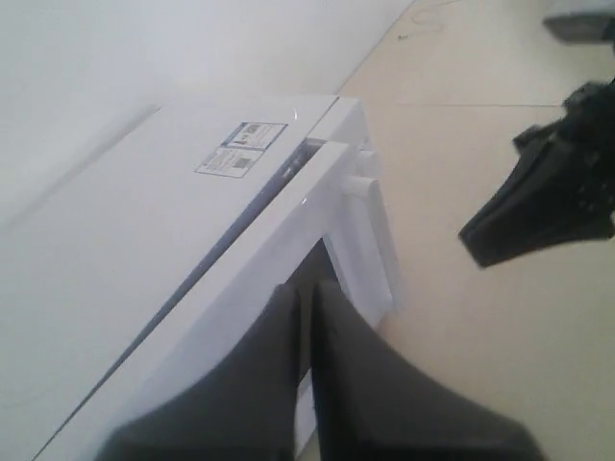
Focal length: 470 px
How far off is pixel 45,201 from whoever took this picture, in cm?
Depth: 55.5 cm.
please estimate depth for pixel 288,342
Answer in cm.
8.6 cm, roughly.
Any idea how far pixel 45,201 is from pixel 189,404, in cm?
The distance is about 57.0 cm.
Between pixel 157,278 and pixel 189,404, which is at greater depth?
Pixel 157,278, it's more distant.
